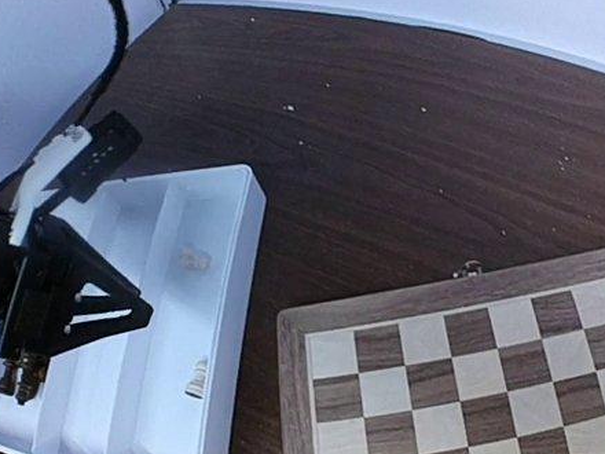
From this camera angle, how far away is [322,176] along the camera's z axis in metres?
0.42

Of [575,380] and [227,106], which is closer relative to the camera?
[575,380]

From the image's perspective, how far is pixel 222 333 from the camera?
320mm

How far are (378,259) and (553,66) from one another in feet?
0.95

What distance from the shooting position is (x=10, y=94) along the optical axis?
582 mm

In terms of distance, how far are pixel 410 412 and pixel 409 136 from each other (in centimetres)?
25.1

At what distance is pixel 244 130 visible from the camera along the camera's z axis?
48.2cm

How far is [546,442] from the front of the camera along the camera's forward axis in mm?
231

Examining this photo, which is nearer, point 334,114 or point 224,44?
point 334,114

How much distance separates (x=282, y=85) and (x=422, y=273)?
10.86 inches

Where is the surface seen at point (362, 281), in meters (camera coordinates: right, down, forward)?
(0.046, 0.041, 0.353)

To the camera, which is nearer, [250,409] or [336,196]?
[250,409]

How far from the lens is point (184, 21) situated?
2.186ft

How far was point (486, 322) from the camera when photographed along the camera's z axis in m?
0.28

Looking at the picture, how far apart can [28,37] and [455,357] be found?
0.70 metres

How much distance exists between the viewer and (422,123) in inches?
16.66

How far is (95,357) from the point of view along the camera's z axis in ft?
1.24

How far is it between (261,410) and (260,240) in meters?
0.14

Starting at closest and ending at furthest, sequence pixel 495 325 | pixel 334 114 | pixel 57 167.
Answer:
pixel 57 167, pixel 495 325, pixel 334 114

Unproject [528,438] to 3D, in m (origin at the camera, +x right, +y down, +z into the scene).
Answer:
(0.133, 0.127, 0.237)

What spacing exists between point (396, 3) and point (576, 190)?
0.34 metres

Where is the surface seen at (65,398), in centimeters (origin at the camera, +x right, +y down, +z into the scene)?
(-21.3, 14.6, 35.9)

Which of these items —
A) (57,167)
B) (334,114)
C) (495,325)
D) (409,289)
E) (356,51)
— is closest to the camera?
(57,167)
